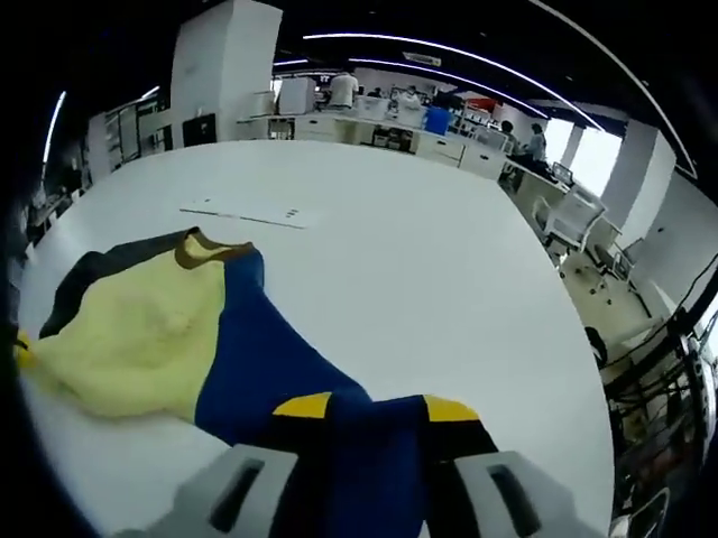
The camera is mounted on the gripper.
How far away from the viewer does point x=254, y=402 sit?
0.4 ft
What distance separates point x=565, y=376 from the camera?
0.7 ft
Need depth of point x=417, y=181 from the camera.
1.8 ft
More than 20 ft between the camera and point x=377, y=137? Return a boolean.
false
What is the distance between the camera and point x=530, y=216?
7.6 ft
